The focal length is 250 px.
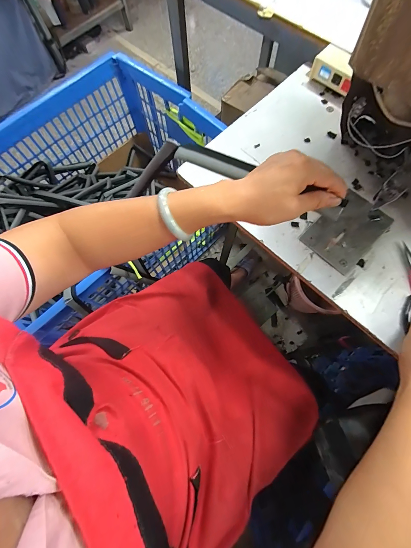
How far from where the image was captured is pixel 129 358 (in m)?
0.403

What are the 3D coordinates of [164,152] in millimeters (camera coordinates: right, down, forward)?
(-66, -195, 396)

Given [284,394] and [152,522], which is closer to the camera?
[152,522]

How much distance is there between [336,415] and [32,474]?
528 millimetres

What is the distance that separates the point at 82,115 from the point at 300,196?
98.8cm

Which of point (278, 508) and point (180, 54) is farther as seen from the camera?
point (180, 54)

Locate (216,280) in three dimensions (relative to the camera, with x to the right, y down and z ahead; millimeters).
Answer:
(27, 17, 617)

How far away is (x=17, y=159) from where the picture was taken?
847mm

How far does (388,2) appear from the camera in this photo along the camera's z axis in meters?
0.189

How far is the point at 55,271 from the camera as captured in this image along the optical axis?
0.947 ft

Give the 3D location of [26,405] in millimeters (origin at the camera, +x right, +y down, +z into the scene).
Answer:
(-154, 113, 212)

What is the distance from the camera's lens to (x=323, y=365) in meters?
0.913

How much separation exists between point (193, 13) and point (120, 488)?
2.293m

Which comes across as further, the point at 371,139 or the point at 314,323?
the point at 314,323

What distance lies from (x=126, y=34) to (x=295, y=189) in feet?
6.826

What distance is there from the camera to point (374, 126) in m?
0.480

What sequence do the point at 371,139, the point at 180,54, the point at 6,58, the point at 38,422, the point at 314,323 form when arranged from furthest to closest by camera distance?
the point at 6,58 → the point at 314,323 → the point at 180,54 → the point at 371,139 → the point at 38,422

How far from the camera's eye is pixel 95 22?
4.744 feet

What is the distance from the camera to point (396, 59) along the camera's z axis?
210 millimetres

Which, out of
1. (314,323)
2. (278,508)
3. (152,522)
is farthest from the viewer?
(314,323)

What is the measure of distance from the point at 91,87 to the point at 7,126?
1.020 feet

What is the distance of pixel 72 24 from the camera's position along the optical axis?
55.12 inches

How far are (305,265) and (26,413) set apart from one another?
39.2 centimetres
